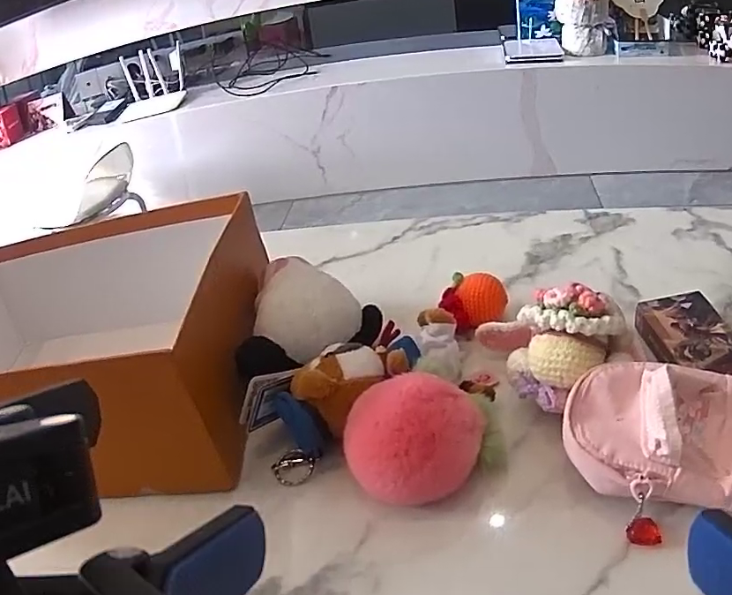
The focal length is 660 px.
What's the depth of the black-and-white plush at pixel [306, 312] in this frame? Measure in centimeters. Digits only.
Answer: 47.4
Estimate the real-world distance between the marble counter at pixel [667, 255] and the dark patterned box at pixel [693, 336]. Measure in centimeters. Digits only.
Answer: 15.6
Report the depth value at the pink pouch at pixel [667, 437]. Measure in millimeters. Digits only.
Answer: 318
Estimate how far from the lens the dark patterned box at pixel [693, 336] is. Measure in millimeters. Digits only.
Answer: 426
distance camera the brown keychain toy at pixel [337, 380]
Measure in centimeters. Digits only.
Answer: 40.7
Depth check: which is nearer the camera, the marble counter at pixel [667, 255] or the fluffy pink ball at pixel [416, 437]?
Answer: fluffy pink ball
